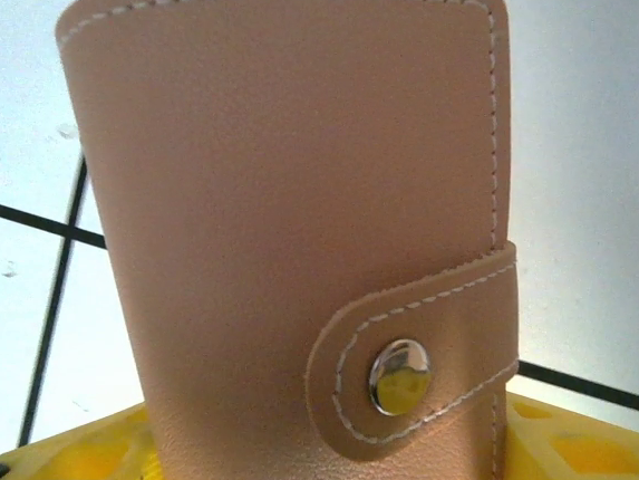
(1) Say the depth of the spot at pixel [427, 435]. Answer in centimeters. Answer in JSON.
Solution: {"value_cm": 6.2}
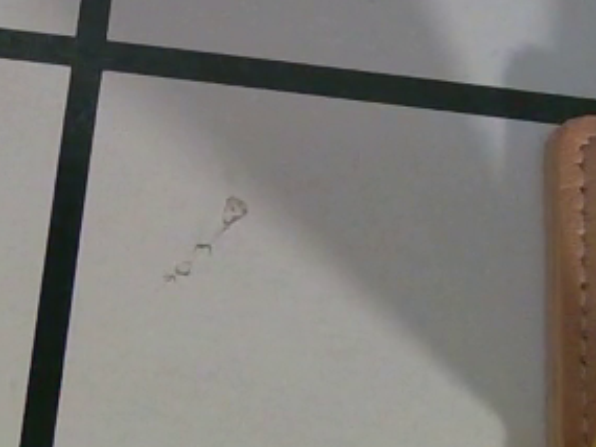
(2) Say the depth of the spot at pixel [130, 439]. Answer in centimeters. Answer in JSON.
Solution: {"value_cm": 9.7}
